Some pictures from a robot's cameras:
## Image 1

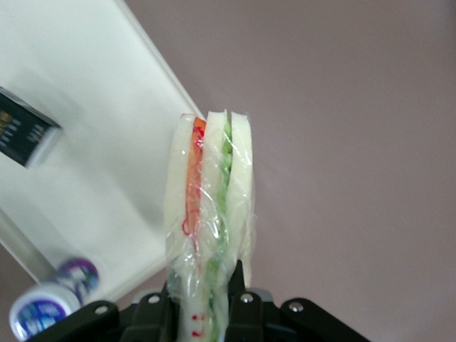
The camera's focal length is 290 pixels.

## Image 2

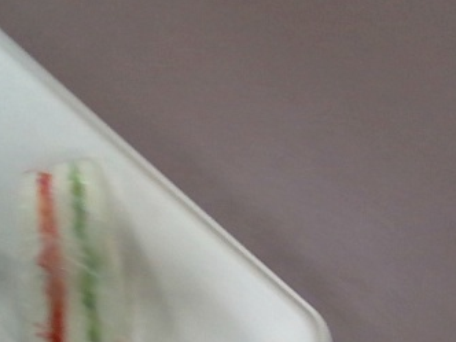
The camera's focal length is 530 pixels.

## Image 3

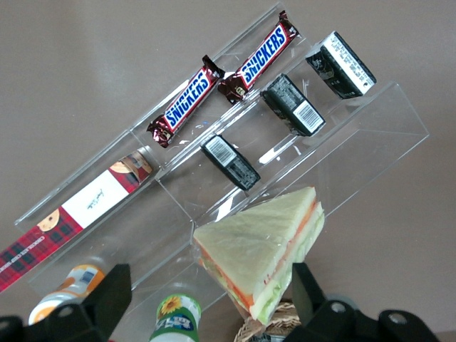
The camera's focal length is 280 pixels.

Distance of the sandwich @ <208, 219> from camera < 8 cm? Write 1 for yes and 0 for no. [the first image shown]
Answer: 0
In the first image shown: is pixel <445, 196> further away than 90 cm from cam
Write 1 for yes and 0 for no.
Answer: 0
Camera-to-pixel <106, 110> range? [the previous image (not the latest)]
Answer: 34.9 cm, roughly.
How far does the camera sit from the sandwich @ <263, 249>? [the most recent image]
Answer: 23.6 cm.
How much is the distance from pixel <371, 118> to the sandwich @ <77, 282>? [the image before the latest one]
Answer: About 21.4 cm.
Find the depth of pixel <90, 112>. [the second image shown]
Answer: 34.6 cm.
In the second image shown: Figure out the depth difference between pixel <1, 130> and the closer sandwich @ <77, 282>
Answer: by 7.3 cm
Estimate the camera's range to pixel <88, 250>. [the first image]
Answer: 34.4 cm from the camera.
